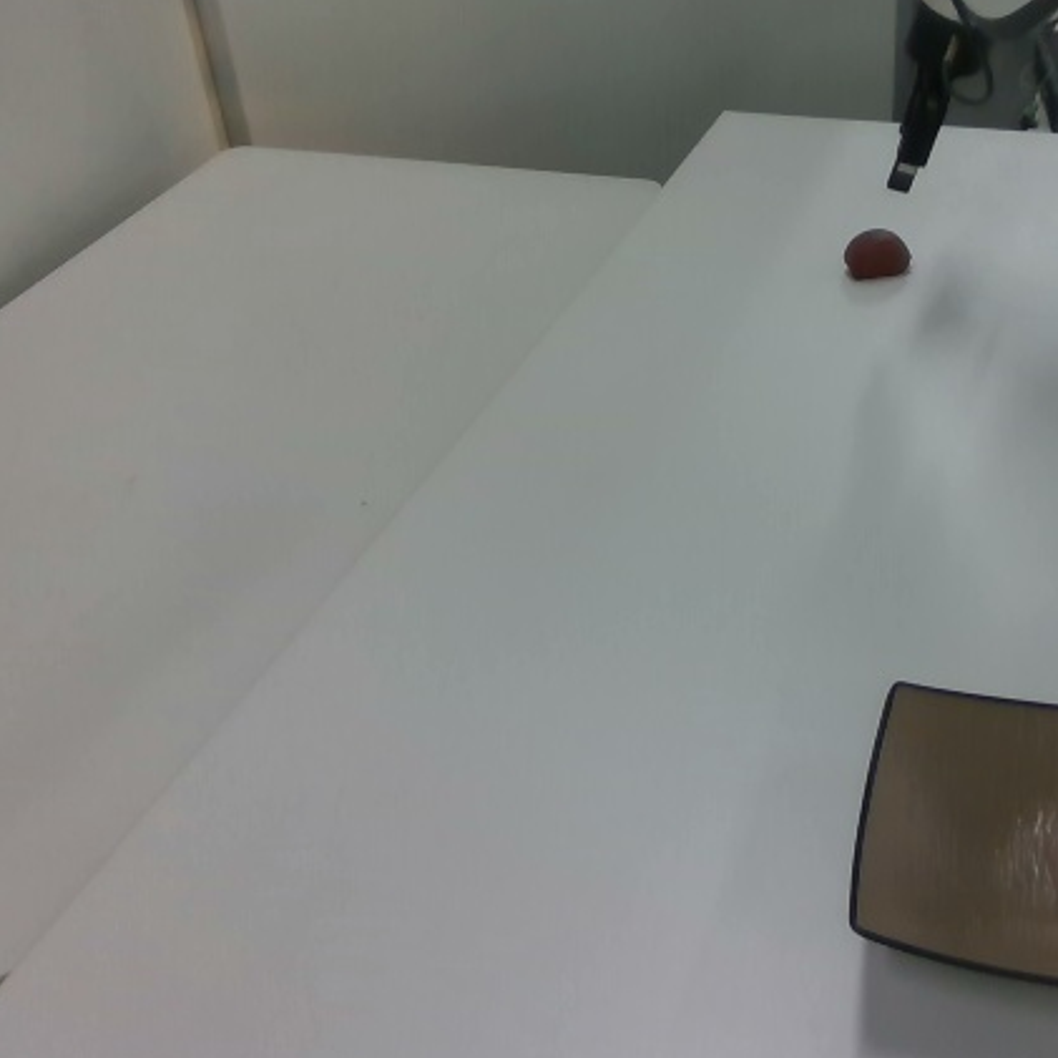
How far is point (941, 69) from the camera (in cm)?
134.8
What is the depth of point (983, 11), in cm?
117.1
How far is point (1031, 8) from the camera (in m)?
1.150
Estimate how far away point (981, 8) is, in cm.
117.1
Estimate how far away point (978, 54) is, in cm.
134.0
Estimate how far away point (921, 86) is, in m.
1.384
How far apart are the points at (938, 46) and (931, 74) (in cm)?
2.7
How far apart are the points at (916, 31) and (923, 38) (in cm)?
1.2
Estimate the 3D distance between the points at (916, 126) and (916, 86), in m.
0.051
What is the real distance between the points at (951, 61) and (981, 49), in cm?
2.8
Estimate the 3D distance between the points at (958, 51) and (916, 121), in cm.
6.8
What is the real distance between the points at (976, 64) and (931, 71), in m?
0.040
